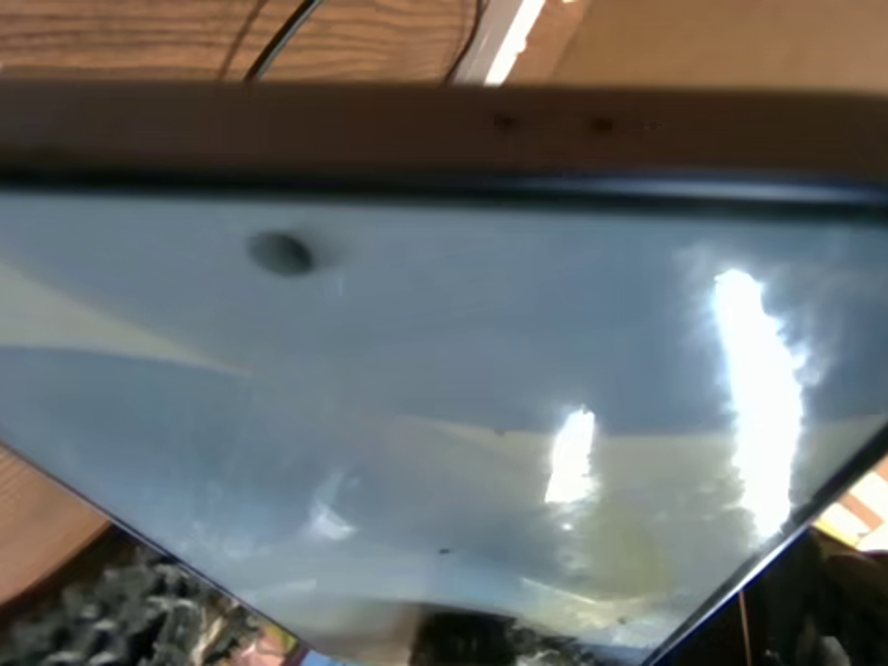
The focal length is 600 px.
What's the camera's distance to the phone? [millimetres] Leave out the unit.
53
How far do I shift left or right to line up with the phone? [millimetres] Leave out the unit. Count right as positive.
10
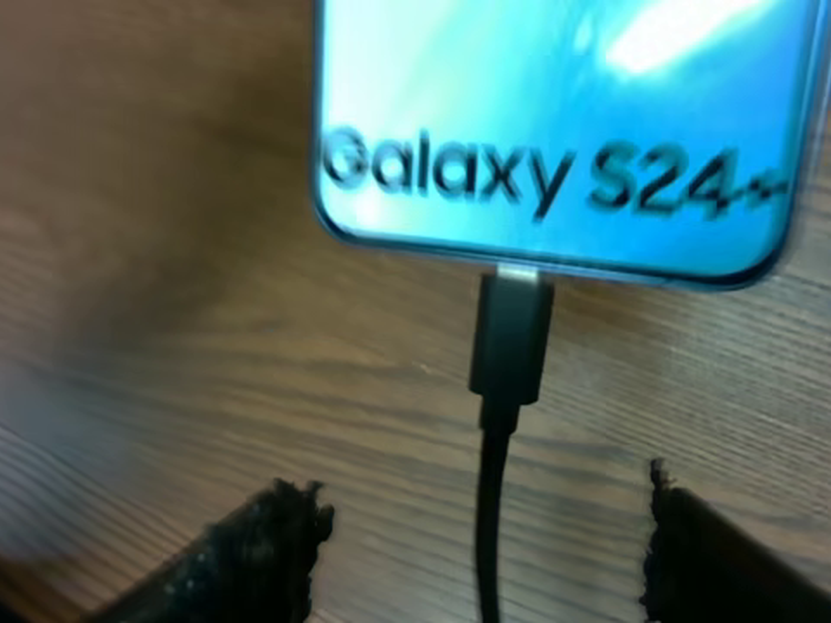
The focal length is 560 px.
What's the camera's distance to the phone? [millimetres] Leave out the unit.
81
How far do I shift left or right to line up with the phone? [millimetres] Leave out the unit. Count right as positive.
10
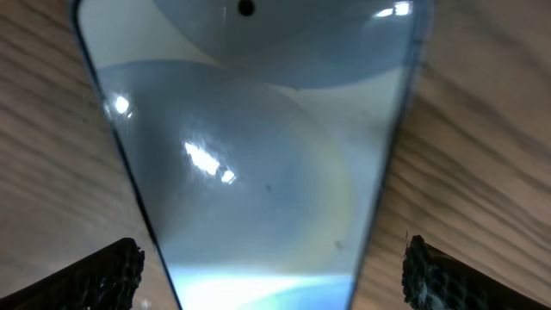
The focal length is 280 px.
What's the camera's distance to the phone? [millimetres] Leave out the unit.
76
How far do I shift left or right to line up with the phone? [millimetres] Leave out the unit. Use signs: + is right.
-6
